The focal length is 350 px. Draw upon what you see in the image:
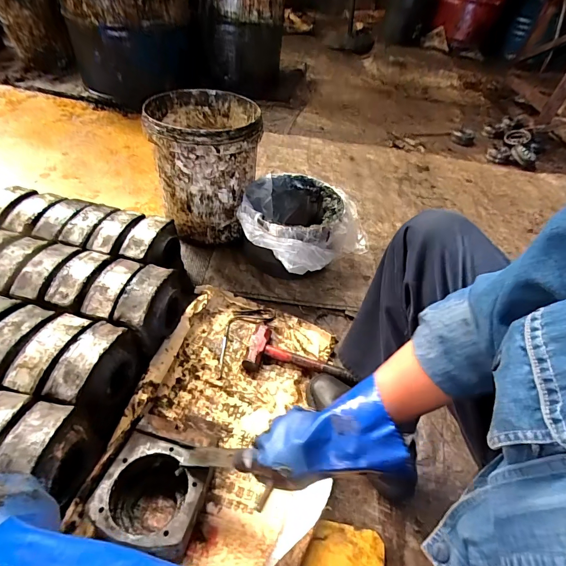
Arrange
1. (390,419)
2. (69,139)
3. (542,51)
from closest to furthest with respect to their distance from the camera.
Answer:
(390,419) → (69,139) → (542,51)

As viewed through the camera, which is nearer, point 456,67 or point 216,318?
point 216,318

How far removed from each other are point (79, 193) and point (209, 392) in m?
0.814

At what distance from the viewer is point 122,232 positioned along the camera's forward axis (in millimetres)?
807

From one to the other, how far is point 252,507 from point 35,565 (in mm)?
526

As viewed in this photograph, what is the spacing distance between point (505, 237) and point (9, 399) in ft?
4.372

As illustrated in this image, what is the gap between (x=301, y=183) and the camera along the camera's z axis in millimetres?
1034

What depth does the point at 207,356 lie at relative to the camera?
2.654ft

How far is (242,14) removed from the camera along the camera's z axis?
4.958 ft

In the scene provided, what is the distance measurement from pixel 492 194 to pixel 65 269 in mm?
1378

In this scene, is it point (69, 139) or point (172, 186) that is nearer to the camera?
point (172, 186)

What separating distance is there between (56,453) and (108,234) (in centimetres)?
47.0

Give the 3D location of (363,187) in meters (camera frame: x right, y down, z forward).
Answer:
(0.292, -0.347, 1.287)

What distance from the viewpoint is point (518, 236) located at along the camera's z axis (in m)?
1.152

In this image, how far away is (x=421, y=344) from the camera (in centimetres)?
38.4

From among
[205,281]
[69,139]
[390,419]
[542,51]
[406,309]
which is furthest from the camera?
[542,51]

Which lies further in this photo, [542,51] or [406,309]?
[542,51]

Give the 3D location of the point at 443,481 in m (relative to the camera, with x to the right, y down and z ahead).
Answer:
(0.309, 0.382, 0.680)

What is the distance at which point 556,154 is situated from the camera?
1.439 m

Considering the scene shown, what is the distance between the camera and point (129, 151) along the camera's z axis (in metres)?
1.310

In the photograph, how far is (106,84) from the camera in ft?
5.234

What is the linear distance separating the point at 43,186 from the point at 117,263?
25.95 inches

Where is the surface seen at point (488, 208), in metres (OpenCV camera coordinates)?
(0.729, -0.264, 1.253)
